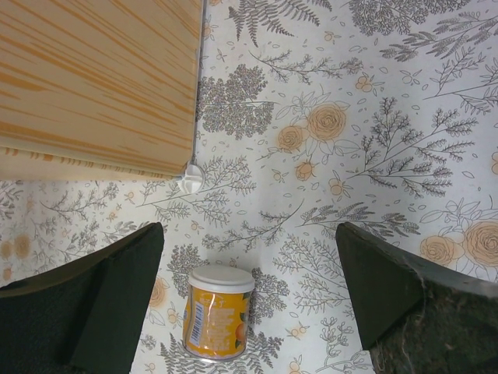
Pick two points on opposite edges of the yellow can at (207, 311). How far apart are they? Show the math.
True size ≈ 6.1 cm
Endpoints: (185, 308), (247, 317)
Size in the image = sqrt((247 - 185)^2 + (317 - 308)^2) = 63 px
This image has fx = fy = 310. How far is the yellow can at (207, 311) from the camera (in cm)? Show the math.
Distance from the camera = focal length * true size / size in the image = 310 * 6.1 / 63 = 30.0 cm
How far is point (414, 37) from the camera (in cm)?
29.3
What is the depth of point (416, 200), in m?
0.281
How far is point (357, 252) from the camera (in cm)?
12.0
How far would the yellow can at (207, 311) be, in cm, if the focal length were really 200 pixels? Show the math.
Distance from the camera = focal length * true size / size in the image = 200 * 6.1 / 63 = 19.4 cm
